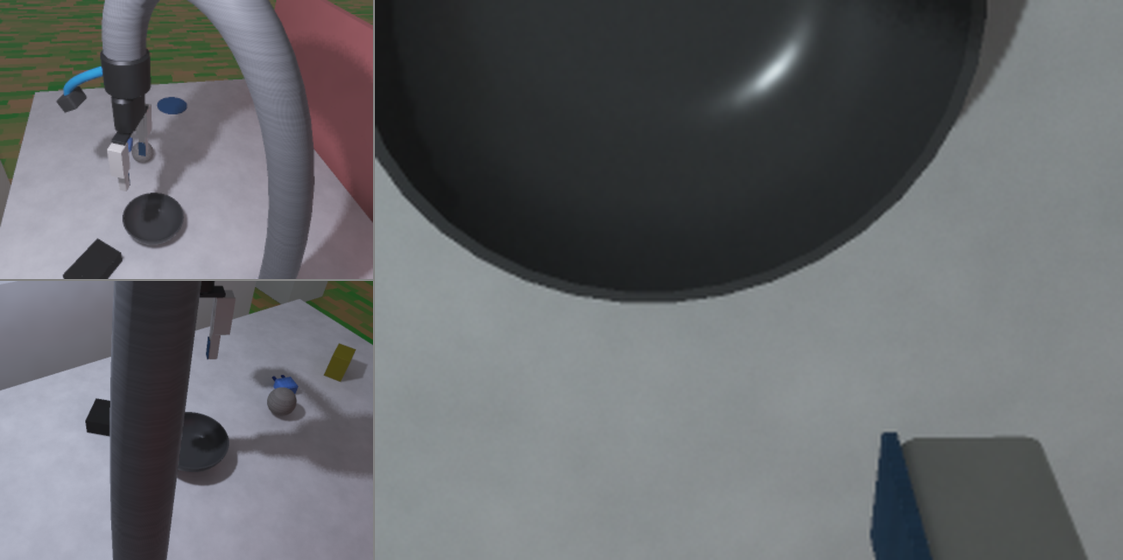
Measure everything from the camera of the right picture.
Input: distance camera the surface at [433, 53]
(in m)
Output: Approximately 0.300 metres
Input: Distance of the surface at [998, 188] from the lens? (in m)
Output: Approximately 0.357 metres
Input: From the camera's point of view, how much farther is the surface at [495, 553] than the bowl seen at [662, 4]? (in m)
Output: Approximately 0.092 metres
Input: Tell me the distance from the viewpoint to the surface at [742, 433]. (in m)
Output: Approximately 0.391 metres
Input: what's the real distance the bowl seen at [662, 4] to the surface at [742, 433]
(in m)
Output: Approximately 0.129 metres
